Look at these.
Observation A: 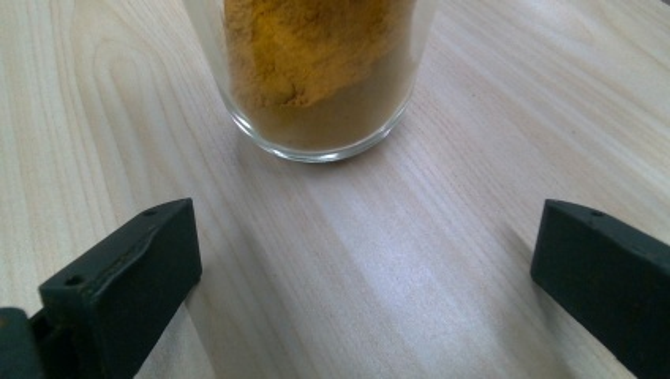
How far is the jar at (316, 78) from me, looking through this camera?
9.8 centimetres
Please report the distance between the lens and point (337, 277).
11.8 centimetres
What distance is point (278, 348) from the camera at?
10.7 centimetres
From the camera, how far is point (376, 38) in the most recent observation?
9.3 centimetres
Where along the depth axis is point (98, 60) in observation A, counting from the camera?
16.4 centimetres
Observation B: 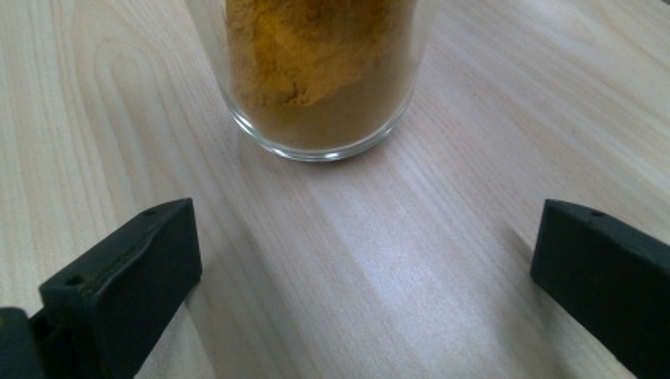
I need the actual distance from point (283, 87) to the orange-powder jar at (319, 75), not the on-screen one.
1.2 centimetres
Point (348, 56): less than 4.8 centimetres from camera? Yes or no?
no
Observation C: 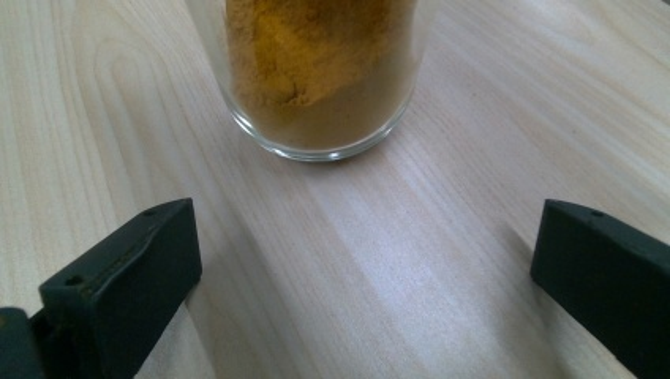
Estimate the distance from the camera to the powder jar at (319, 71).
9.6 centimetres
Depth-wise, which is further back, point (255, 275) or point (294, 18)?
point (255, 275)
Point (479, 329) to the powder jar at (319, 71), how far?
9.5 centimetres
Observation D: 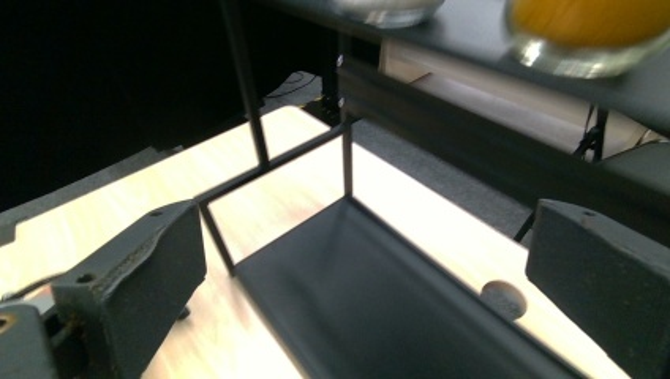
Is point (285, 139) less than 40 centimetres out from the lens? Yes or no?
no
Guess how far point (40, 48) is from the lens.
107.3 centimetres
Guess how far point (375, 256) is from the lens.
42.8 centimetres
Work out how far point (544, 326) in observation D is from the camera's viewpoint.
36.2 centimetres
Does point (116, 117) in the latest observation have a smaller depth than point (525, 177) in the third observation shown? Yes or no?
no
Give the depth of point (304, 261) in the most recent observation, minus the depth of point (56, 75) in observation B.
26.6 centimetres
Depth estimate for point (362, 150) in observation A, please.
13.6 centimetres
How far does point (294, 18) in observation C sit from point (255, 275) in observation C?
8.1 centimetres
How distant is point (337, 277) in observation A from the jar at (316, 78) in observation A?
6.5 centimetres
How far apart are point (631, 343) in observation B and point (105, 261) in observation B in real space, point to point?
10.2 centimetres
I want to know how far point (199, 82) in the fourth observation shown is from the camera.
144.3 centimetres
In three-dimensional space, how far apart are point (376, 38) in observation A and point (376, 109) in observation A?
2.9 centimetres
